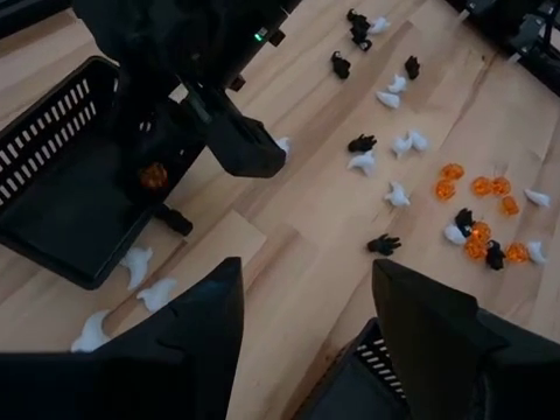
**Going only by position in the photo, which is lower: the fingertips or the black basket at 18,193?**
the fingertips

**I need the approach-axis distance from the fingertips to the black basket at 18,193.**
17.4 cm

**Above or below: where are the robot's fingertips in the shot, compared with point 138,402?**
above

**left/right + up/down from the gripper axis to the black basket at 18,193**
left by 21.1 cm; down by 2.7 cm

